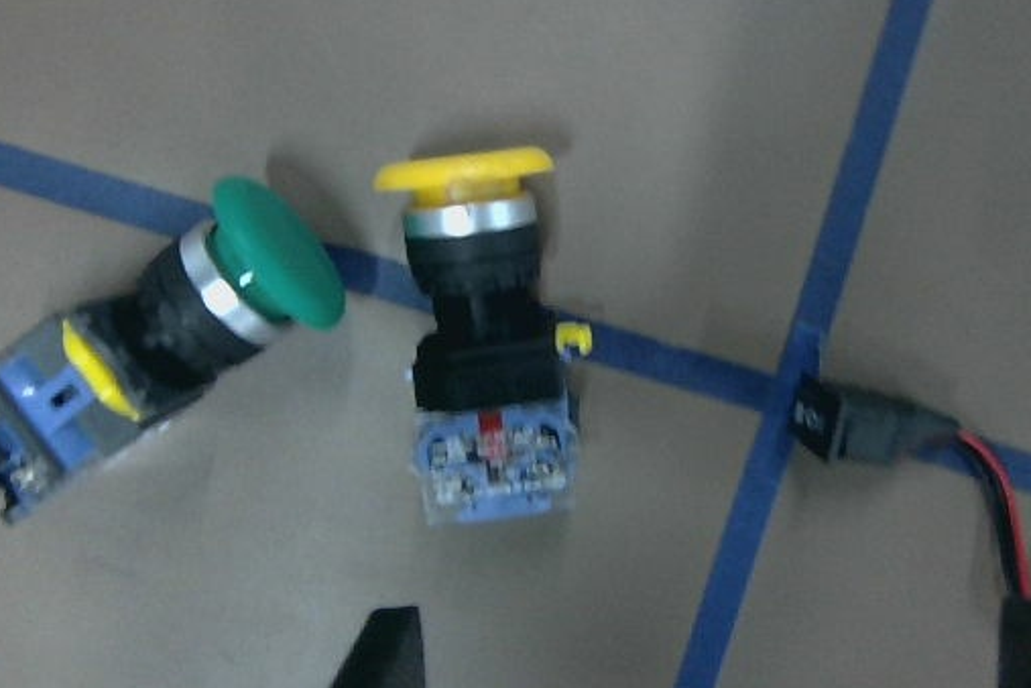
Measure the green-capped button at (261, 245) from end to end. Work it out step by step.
Actual span ≈ 3.8 cm
Edge pixels: (216, 188), (326, 327)
Span in the image = √((326 − 216)² + (327 − 188)²) = 177 px
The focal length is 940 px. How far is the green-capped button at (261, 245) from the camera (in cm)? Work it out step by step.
Distance from the camera = focal length × actual span / span in the image = 940 × 3.8 / 177 = 20.2 cm
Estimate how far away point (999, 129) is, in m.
0.234
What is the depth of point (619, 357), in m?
0.230
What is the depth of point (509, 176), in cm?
21.8
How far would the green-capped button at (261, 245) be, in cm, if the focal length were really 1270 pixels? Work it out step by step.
Distance from the camera = focal length × actual span / span in the image = 1270 × 3.8 / 177 = 27.3 cm
